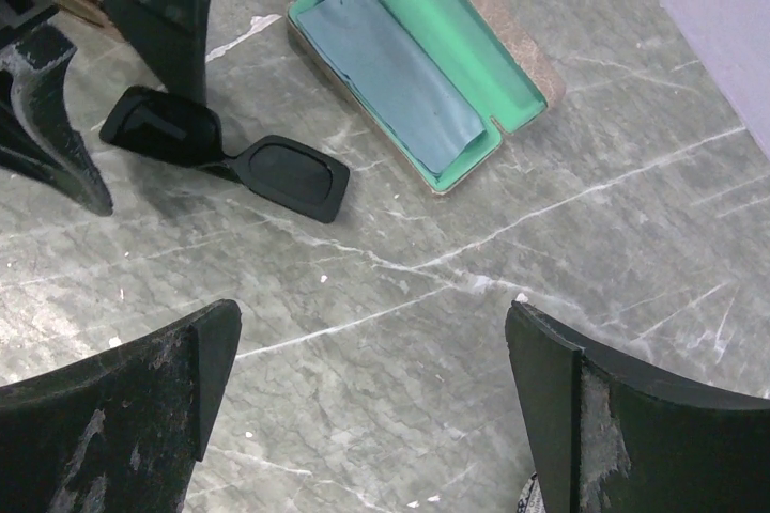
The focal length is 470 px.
Operator: How far ahead, along the approach direction, is the case @ (467,34) from the gripper fingers, in inches?
Robot: Around 8.1 inches
Operator: If you want to line up with the case @ (467,34), is it a left or a right move?
Robot: Right
Operator: What forward distance along the gripper's pointing direction separates the fingertips from the light-blue cloth @ (396,80), in inches?
Robot: Around 8.4 inches
Operator: Can you confirm the jaws are lined up with the light-blue cloth @ (396,80) to within 0.8 inches?
Robot: No
